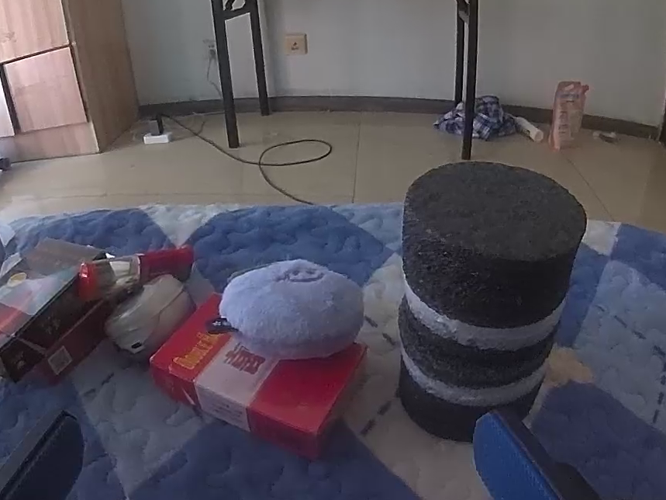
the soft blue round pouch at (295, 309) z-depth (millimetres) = 184
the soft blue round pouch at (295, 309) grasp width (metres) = 0.059
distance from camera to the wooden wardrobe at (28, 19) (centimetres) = 146.7
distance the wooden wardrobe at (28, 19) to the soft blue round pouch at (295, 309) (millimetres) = 1863
